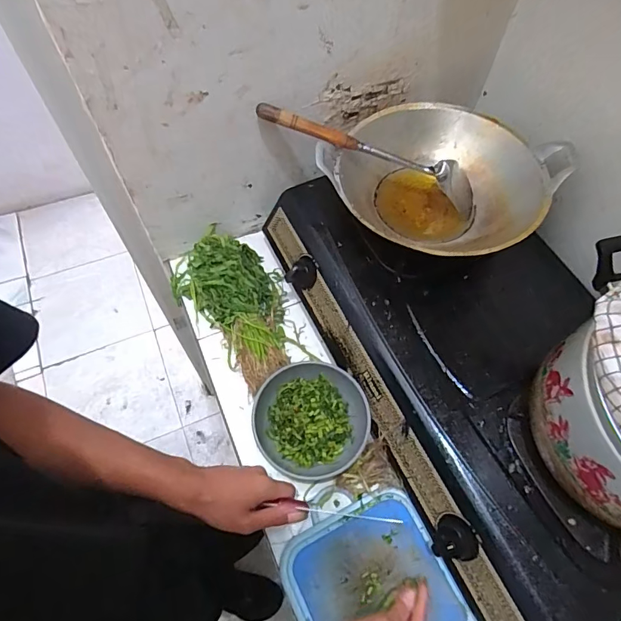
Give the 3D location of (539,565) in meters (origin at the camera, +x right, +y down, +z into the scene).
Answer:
(0.251, 0.279, 0.465)

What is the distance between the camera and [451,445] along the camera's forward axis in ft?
1.733

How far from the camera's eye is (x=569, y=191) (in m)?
0.660

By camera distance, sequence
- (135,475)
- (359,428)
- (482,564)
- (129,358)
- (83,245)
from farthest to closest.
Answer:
(83,245) > (129,358) > (359,428) > (482,564) > (135,475)

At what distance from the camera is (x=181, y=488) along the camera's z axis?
1.527 feet

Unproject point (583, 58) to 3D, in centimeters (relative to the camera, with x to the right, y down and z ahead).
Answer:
(39.4, -36.4, 61.8)

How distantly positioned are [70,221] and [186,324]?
3.409 ft

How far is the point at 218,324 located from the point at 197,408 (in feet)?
2.707

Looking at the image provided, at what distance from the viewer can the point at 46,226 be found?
67.61 inches

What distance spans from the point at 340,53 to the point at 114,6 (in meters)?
0.284

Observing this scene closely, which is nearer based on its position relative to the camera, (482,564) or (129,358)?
(482,564)

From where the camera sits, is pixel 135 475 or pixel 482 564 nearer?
pixel 135 475

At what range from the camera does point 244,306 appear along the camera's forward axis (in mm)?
683

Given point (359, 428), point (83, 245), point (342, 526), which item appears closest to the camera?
point (342, 526)

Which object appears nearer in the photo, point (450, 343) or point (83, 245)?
point (450, 343)

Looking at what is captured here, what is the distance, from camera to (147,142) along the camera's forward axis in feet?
1.880

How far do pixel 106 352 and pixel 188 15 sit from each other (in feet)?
4.222

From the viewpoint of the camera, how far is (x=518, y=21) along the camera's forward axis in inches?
25.41

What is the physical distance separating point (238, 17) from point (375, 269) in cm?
35.7

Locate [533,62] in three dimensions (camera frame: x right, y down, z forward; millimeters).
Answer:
(349, -388, 671)

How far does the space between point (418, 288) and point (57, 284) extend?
1.493 m

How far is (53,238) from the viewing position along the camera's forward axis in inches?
66.77

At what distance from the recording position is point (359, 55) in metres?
0.595
